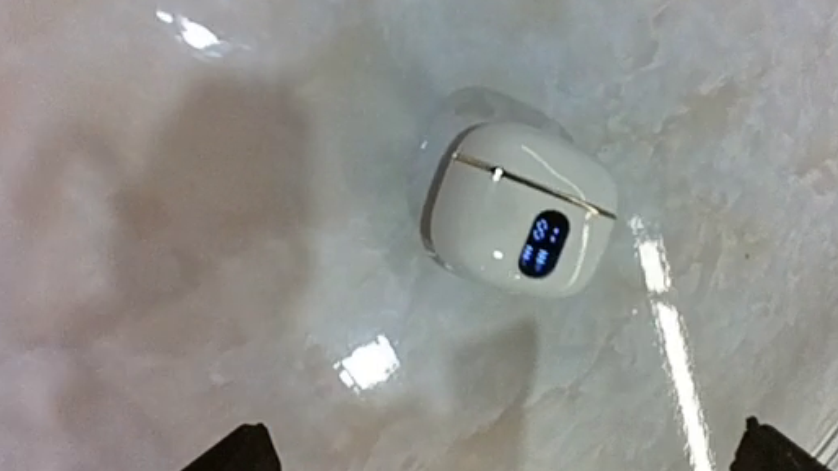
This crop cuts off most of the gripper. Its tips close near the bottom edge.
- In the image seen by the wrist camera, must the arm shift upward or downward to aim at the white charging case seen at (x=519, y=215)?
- In the wrist camera frame, the gripper points at the white charging case seen at (x=519, y=215) by going up.
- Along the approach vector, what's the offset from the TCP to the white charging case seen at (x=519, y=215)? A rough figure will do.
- In the pointing direction, the distance still to close between the jaws and the white charging case seen at (x=519, y=215) is 64 mm.
